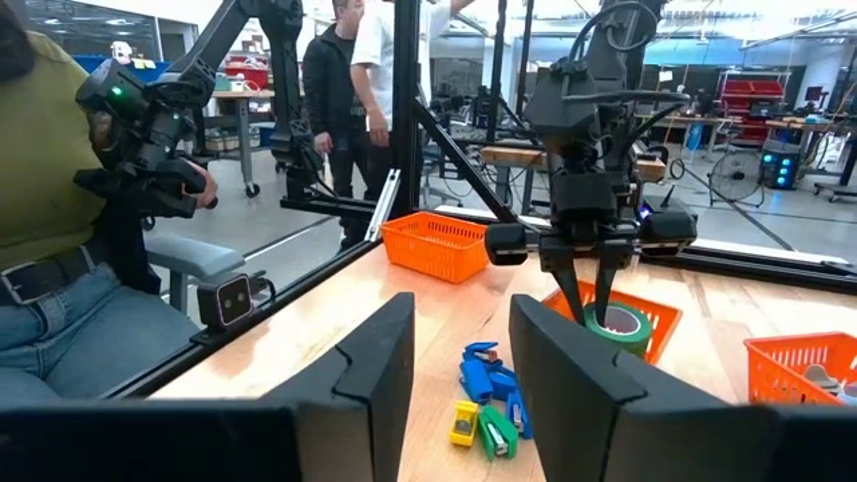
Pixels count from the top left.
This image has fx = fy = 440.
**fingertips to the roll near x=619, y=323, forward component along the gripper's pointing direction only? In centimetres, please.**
25.1 cm.

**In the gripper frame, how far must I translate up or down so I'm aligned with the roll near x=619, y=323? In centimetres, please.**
Down 15.4 cm.

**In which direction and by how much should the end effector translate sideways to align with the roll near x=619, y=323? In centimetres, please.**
Right 16.5 cm.

